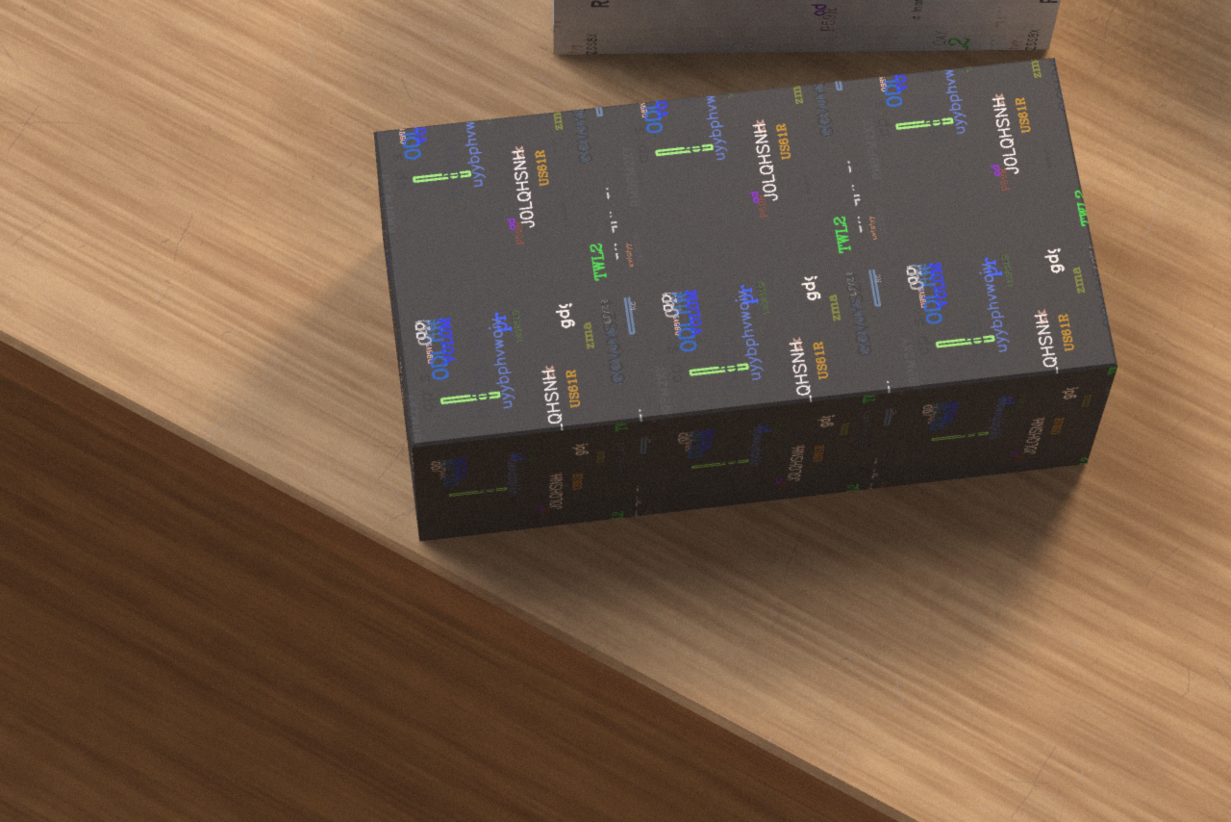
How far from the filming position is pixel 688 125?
1020 mm

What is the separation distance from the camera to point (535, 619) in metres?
1.03

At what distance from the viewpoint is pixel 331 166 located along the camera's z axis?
1.09 m

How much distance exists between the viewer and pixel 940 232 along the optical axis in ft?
3.31

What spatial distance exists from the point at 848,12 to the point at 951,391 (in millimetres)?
140

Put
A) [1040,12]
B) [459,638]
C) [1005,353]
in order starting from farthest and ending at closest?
[459,638] > [1040,12] > [1005,353]

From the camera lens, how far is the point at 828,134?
3.347 feet

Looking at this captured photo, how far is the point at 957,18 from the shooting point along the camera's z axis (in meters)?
1.09

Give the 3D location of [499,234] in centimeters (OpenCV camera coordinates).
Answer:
(-3.0, -4.6, 100.6)

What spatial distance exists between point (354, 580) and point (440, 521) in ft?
2.31

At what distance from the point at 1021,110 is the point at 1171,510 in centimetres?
11.7

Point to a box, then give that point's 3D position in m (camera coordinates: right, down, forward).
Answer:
(741,297), at (0.033, -0.029, 1.000)

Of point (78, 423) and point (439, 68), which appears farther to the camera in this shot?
point (78, 423)

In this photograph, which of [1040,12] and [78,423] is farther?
[78,423]

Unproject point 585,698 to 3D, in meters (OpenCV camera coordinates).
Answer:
(-0.013, 0.127, 1.705)

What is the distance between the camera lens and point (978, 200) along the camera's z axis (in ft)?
3.32

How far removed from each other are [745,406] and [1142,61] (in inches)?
7.59

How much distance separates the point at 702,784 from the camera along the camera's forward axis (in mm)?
1690
